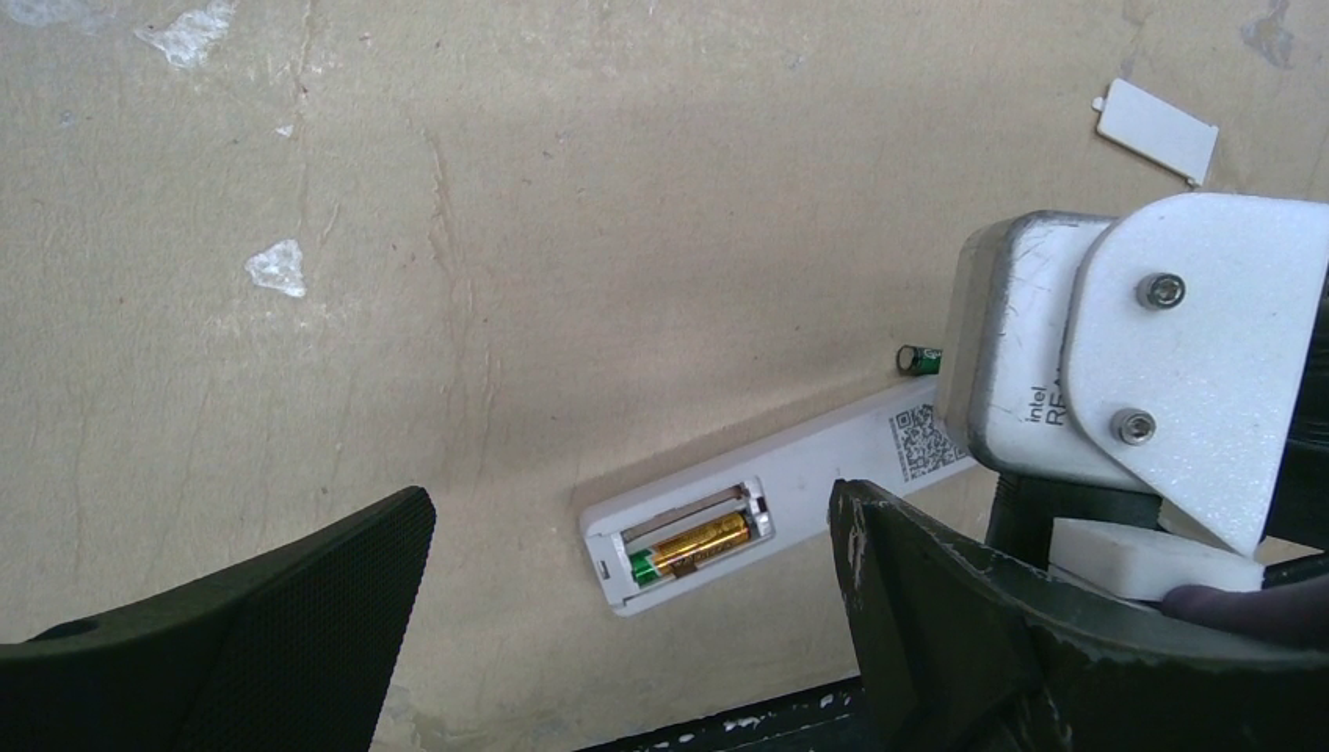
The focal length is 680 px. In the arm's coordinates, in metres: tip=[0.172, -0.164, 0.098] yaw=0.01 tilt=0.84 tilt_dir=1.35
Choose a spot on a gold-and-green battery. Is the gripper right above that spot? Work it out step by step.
Gold-and-green battery: pixel (676, 555)
Where the gripper would land: (585, 444)
Gap right in the picture ≈ 0.029 m
Gap up in the picture ≈ -0.037 m
Picture right, in the arm's axes = (cos(yaw), sin(yaw)) = (cos(0.01), sin(0.01)) = (1.000, 0.010)
Picture up, in the arm's axes = (-sin(yaw), cos(yaw)) = (-0.010, 1.000)
Move = gap right * picture right + gap up * picture up = 0.029 * (1.000, 0.010) + (-0.037) * (-0.010, 1.000) = (0.029, -0.037) m
Target = tip + move = (0.172, -0.164) + (0.029, -0.037) = (0.201, -0.201) m
Length of the move = sqrt(0.029^2 + (-0.037)^2) = 0.047 m
Lined up (within 0.02 m)? 0.047 >= 0.02, so no
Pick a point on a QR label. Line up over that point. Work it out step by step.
QR label: pixel (925, 450)
Where the gripper would land: (585, 444)
Gap right in the picture ≈ 0.121 m
Gap up in the picture ≈ -0.003 m
Picture right, in the arm's axes = (cos(yaw), sin(yaw)) = (cos(0.01), sin(0.01)) = (1.000, 0.010)
Picture up, in the arm's axes = (-sin(yaw), cos(yaw)) = (-0.010, 1.000)
Move = gap right * picture right + gap up * picture up = 0.121 * (1.000, 0.010) + (-0.003) * (-0.010, 1.000) = (0.121, -0.002) m
Target = tip + move = (0.172, -0.164) + (0.121, -0.002) = (0.293, -0.166) m
Length of the move = sqrt(0.121^2 + (-0.002)^2) = 0.121 m
Lined up before the move (within 0.02 m)? 0.121 >= 0.02, so no
